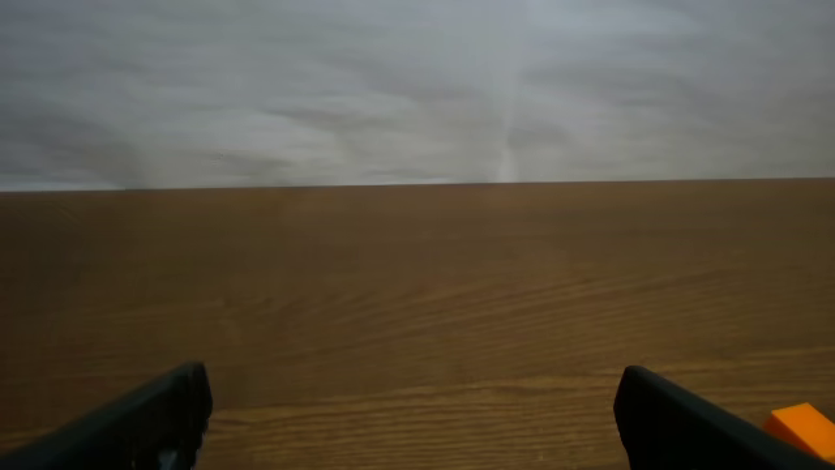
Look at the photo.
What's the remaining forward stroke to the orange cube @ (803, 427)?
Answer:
3.6 inches
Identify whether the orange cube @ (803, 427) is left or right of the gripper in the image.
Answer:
Right
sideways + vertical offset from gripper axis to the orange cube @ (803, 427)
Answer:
Right by 7.8 inches and down by 4.4 inches
